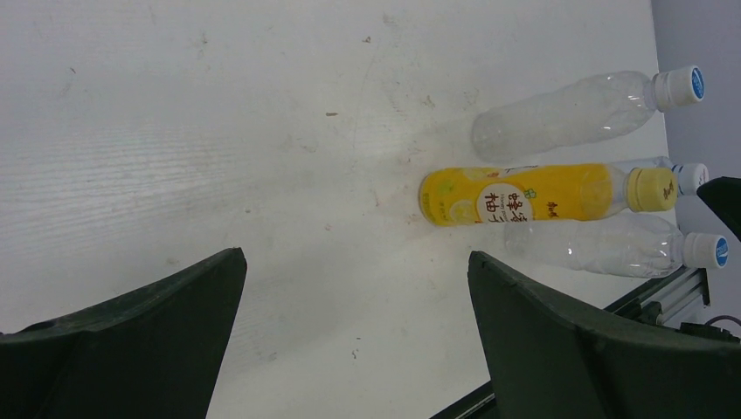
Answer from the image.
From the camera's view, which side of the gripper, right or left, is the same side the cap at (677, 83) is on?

Right.

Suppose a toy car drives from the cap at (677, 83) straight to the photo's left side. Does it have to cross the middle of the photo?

Yes.

